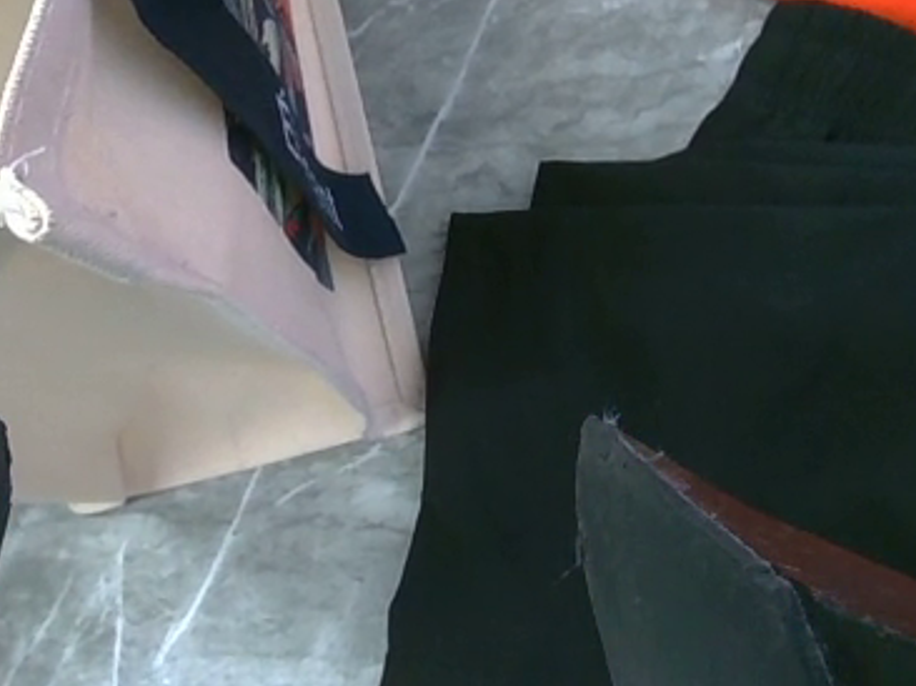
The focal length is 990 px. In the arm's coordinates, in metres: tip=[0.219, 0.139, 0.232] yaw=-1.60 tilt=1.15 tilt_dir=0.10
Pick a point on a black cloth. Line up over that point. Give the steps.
Black cloth: pixel (829, 304)
Spot straight below the gripper: (472, 523)
Error right in the picture ≈ 0.119 m
Error up in the picture ≈ 0.067 m
Picture right, in the arm's axes = (cos(yaw), sin(yaw)) = (cos(-1.60), sin(-1.60)) = (-0.029, -1.000)
Picture up, in the arm's axes = (-sin(yaw), cos(yaw)) = (1.000, -0.029)
Move = error right * picture right + error up * picture up = 0.119 * (-0.029, -1.000) + 0.067 * (1.000, -0.029) = (0.064, -0.121) m
Goal = tip + move = (0.219, 0.139) + (0.064, -0.121) = (0.283, 0.018) m
Distance to move = sqrt(0.064^2 + (-0.121)^2) = 0.137 m
Already lined up (within 0.02 m)? 0.137 >= 0.02, so no
